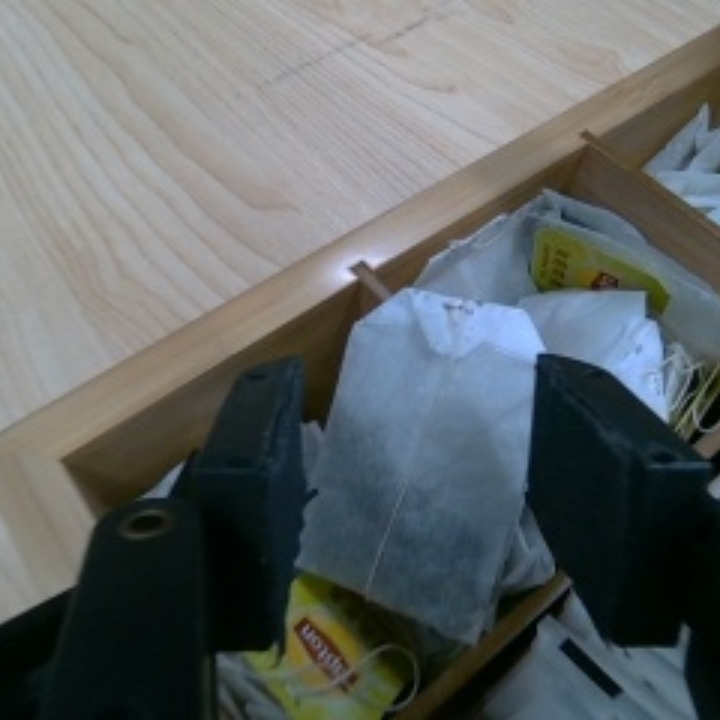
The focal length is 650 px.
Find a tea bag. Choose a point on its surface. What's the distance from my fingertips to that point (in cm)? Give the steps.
Where the fingertips would meet: pixel (413, 397), depth ~ 11.2 cm
Tea bag: pixel (424, 451), depth ~ 11.5 cm
Ahead = object depth - fingertip depth = 11.5 - 11.2 = 0.3 cm
Right of the fingertips ~ 0.2 cm
Down from the fingertips ~ 1.0 cm
Straight-line distance = sqrt(ahead**2 + right**2 + down**2) = sqrt(0.3**2 + 0.2**2 + 1.0**2) = 1.1 cm
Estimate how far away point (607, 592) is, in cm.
7.1
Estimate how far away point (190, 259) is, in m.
0.23
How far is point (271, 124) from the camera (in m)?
0.27
